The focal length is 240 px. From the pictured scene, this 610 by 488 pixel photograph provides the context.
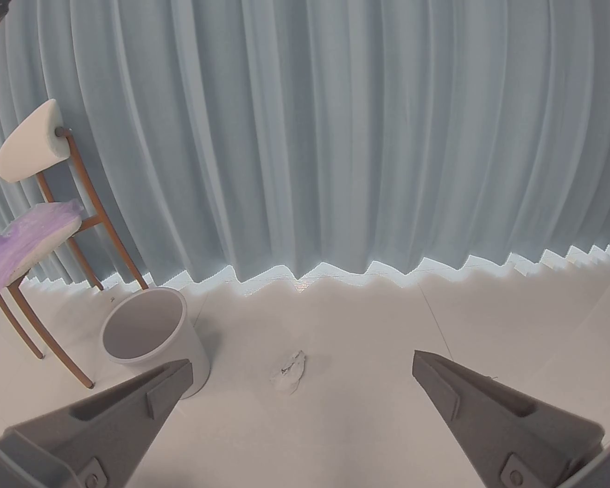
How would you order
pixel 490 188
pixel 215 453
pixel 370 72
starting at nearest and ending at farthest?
1. pixel 215 453
2. pixel 370 72
3. pixel 490 188

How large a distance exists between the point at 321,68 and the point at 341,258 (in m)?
0.601

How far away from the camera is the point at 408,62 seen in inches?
18.99

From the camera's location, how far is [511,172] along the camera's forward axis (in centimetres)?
63.4

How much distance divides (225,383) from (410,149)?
801 mm

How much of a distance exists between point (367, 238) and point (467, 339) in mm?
448

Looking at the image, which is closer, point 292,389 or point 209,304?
point 292,389

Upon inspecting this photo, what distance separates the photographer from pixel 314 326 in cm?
67.7

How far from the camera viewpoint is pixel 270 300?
0.769 metres

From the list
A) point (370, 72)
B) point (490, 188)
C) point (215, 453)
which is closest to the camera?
point (215, 453)

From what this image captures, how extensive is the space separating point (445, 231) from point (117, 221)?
1.180m

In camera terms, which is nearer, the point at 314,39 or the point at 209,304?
the point at 314,39

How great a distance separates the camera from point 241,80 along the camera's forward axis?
22.77 inches

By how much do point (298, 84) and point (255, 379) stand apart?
750 millimetres

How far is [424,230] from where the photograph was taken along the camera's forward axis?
2.589 ft

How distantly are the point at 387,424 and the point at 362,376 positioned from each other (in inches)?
5.19

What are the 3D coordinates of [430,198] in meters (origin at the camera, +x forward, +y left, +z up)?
(0.714, -0.405, 0.147)

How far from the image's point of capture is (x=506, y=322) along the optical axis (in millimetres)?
610

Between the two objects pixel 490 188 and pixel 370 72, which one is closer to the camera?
pixel 370 72

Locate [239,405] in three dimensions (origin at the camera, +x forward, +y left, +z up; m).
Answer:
(0.486, 0.154, -0.379)

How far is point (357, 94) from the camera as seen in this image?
54.6 centimetres

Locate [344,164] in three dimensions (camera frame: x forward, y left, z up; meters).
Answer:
(0.663, -0.114, 0.228)

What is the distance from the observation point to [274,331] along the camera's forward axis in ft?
2.195
